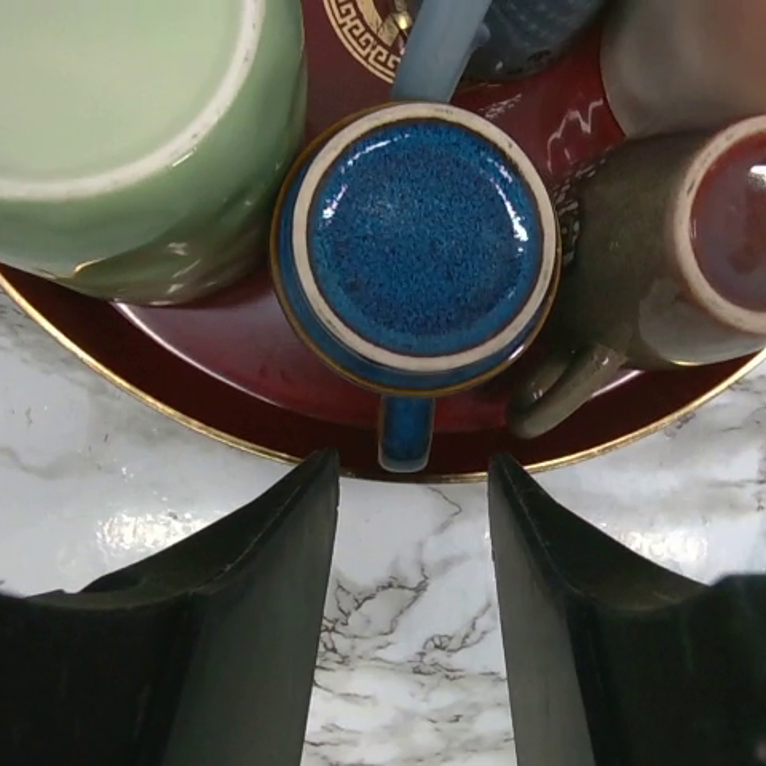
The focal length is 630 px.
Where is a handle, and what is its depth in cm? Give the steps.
Location: (407, 418)
Endpoints: (379, 433), (432, 437)
Size in pixels = √((432 − 379)² + (437 − 433)²) = 53 px
Physical size ≈ 1.4 cm
Distance from the camera = focal length × physical size / size in pixels = 630 × 1.4 / 53 = 16.6 cm
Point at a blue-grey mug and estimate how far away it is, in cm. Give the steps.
Location: (414, 232)
Endpoints: (335, 126), (494, 373)
Size in pixels = √((494 − 335)² + (373 − 126)²) = 294 px
Physical size ≈ 5.6 cm
Distance from the camera = focal length × physical size / size in pixels = 630 × 5.6 / 294 = 12.0 cm
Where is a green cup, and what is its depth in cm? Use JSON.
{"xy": [112, 139], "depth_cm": 9.7}
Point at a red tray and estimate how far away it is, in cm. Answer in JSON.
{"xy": [219, 363], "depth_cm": 19.2}
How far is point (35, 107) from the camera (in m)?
0.09
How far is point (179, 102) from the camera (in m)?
0.10
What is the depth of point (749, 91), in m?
0.14
